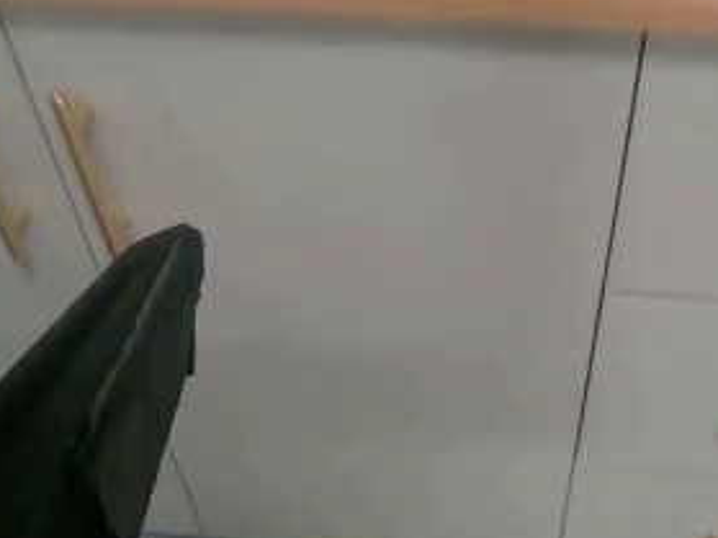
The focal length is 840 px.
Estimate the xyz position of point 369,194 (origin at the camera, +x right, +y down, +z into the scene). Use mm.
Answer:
(9, -52, 598)

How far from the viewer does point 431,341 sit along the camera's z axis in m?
0.70

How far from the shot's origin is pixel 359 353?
73.2 cm

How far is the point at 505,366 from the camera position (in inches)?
28.03

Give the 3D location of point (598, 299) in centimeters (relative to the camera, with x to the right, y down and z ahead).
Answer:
(18.6, 2.4, 63.7)

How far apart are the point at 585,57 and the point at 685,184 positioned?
121mm

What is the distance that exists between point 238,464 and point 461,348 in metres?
0.32

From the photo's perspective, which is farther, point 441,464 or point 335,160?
point 441,464

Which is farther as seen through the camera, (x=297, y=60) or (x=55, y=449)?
(x=297, y=60)

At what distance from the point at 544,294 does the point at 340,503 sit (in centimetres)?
41.2

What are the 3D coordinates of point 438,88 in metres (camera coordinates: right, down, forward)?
(0.051, -0.112, 0.526)

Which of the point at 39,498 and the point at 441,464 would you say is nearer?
the point at 39,498

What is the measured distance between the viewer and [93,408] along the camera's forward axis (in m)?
0.10

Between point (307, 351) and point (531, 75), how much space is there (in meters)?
0.34

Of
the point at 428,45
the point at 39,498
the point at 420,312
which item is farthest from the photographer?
the point at 420,312

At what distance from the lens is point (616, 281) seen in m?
0.62

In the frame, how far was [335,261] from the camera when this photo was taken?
25.74 inches

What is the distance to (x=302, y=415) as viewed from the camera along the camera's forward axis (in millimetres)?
818

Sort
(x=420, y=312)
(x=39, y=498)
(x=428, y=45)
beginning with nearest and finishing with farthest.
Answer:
(x=39, y=498)
(x=428, y=45)
(x=420, y=312)

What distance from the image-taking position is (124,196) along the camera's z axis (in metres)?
0.64

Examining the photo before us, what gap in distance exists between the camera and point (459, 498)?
0.89 metres

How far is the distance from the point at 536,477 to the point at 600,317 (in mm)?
249

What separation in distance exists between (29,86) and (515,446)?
0.51 metres
